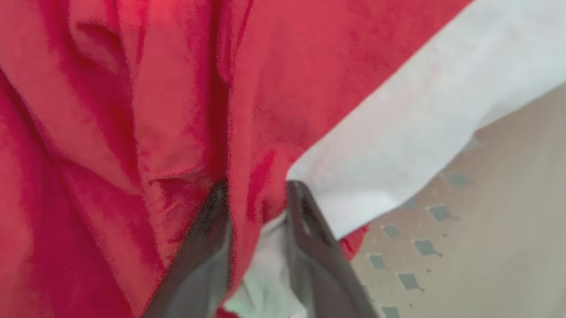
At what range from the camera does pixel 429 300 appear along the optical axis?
0.120 m

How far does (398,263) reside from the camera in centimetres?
13.4

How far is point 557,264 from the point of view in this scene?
9.7 cm

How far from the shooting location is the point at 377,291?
0.445 feet

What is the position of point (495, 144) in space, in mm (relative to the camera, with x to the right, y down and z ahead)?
(66, -5, 120)

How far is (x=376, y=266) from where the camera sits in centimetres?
14.0

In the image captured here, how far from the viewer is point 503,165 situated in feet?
0.382

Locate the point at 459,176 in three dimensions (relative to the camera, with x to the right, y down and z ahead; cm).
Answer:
(5.8, 0.6, 12.6)

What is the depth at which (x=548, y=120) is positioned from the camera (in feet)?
0.361

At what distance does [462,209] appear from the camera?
12.2cm

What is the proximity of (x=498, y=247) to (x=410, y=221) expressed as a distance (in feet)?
0.102

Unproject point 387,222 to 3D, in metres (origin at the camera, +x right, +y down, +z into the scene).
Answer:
(0.040, 0.024, 0.143)

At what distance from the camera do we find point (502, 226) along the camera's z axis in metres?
0.111
